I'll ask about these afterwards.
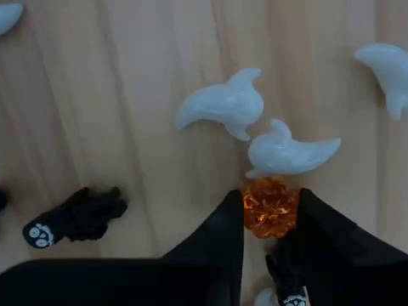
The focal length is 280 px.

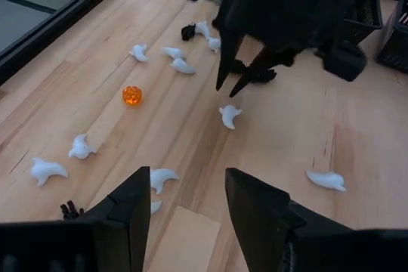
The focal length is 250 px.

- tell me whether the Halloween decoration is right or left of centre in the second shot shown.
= left
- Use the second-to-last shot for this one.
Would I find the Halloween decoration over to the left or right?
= left
